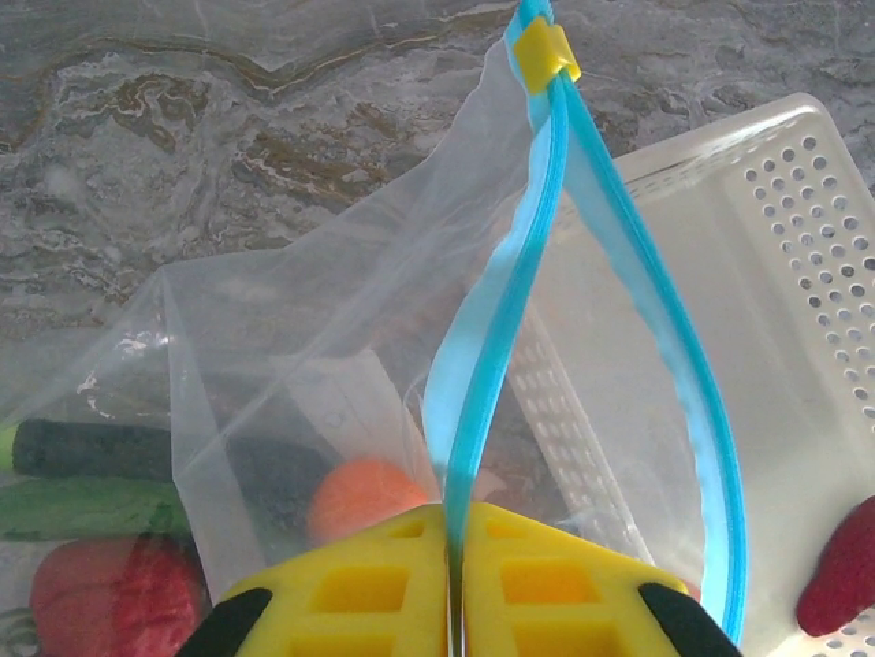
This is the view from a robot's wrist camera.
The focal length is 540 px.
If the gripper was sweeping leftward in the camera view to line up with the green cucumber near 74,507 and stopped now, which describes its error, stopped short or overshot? stopped short
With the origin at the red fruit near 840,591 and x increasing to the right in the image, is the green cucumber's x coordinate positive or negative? negative
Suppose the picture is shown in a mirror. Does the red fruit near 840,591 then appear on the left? yes
